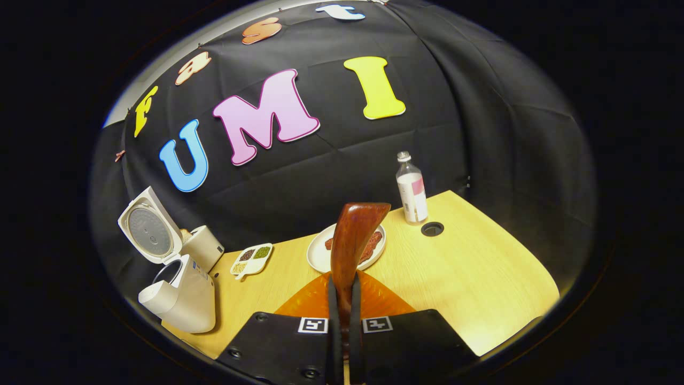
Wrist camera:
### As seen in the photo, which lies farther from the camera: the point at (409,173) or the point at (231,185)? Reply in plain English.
Checking the point at (409,173) against the point at (231,185), the farther from the camera turns out to be the point at (231,185).

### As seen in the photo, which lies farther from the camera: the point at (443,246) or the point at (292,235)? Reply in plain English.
Checking the point at (443,246) against the point at (292,235), the farther from the camera turns out to be the point at (292,235).

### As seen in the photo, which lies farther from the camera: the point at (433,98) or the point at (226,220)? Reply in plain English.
Checking the point at (433,98) against the point at (226,220), the farther from the camera turns out to be the point at (226,220).

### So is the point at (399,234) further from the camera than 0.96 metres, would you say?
No.

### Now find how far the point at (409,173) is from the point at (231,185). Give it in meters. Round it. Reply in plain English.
The vector from the point at (231,185) to the point at (409,173) has a length of 0.62 metres.

